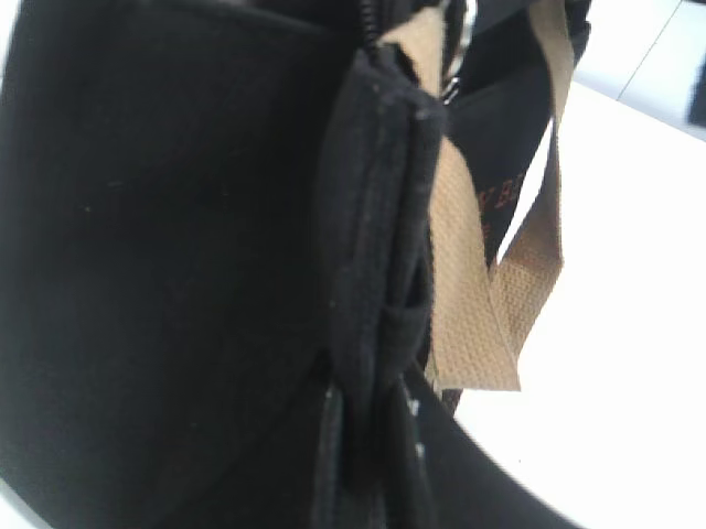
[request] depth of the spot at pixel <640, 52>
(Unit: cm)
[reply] 60.0 cm from the camera.
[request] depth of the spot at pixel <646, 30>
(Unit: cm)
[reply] 58.6 cm from the camera.
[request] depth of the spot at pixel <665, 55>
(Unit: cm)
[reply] 59.1 cm from the camera.
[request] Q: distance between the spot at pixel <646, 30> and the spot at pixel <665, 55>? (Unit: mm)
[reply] They're about 35 mm apart.
